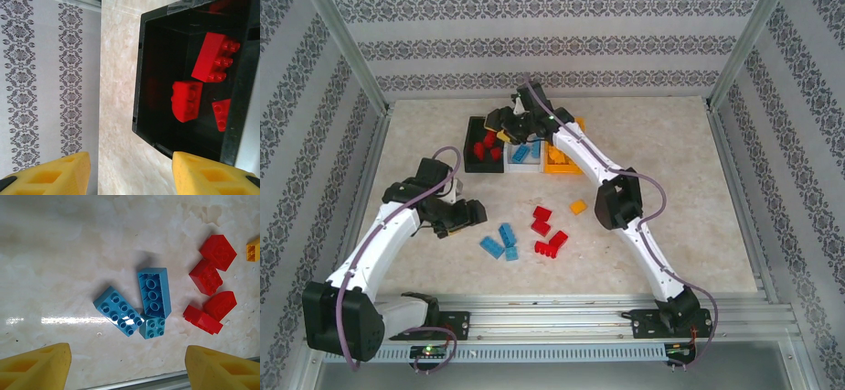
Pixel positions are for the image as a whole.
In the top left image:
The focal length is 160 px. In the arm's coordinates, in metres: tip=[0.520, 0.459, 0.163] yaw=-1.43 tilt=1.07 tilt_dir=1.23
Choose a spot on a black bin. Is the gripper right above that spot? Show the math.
Black bin: pixel (138, 73)
Where the gripper would land: (243, 130)
Offset right in the picture: about -0.078 m
Offset up in the picture: about 0.063 m
Picture right, in the arm's axes = (cos(yaw), sin(yaw)) = (cos(-1.43), sin(-1.43)) = (0.140, -0.990)
Picture up, in the arm's axes = (-sin(yaw), cos(yaw)) = (0.990, 0.140)
Move = offset right * picture right + offset up * picture up = -0.078 * (0.140, -0.990) + 0.063 * (0.990, 0.140) = (0.051, 0.086) m
Goal = tip + move = (0.520, 0.459) + (0.051, 0.086) = (0.571, 0.545) m
Distance to move = sqrt(0.051^2 + 0.086^2) = 0.100 m
Lined up (within 0.02 m)? 0.100 >= 0.02, so no
